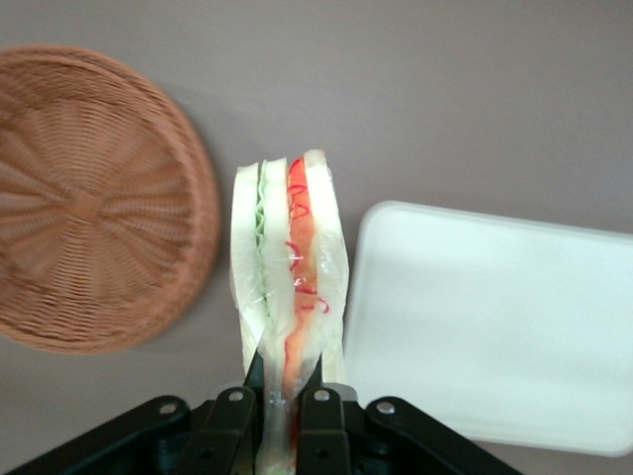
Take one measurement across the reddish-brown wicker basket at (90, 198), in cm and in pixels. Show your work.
True span ≈ 27.8 cm
Edges: (110, 57), (110, 351)
Apparent span = 351 − 57 = 294 px
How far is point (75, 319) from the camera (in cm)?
40.6
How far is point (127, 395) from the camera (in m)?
0.452
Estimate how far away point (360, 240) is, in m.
0.426
